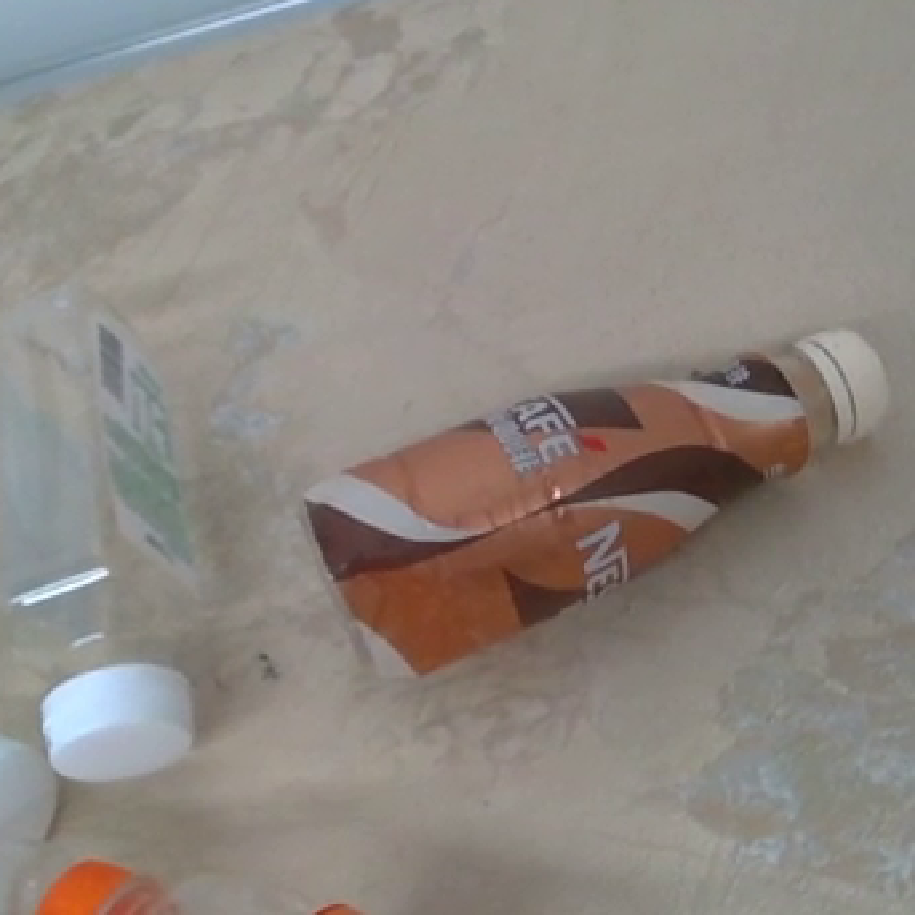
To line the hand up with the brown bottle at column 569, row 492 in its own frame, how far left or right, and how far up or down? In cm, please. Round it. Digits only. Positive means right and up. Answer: +3, -5
